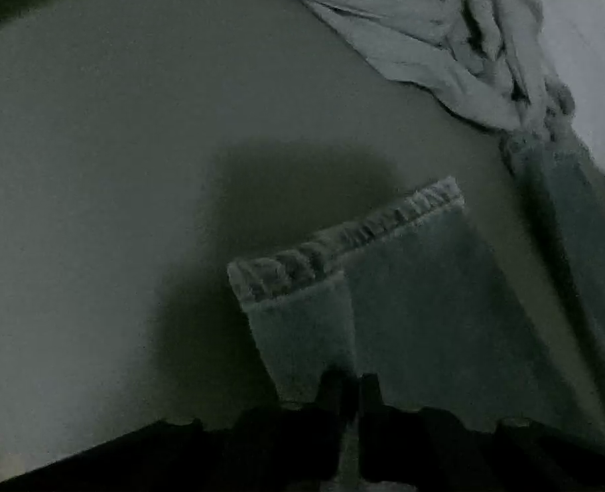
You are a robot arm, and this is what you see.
measured depth of the spot at pixel (x=337, y=184) (cm) ... 27
the spot at pixel (x=391, y=345) observed depth (cm) ... 23
farther item, the spot at pixel (x=499, y=21) vs the spot at pixel (x=213, y=350) ... spot at pixel (x=499, y=21)
the spot at pixel (x=13, y=451) or the spot at pixel (x=449, y=46) in front ... spot at pixel (x=13, y=451)
depth to the spot at pixel (x=444, y=161) (cm) ... 35
range the spot at pixel (x=449, y=46) to the spot at pixel (x=13, y=451) (cm) ... 38
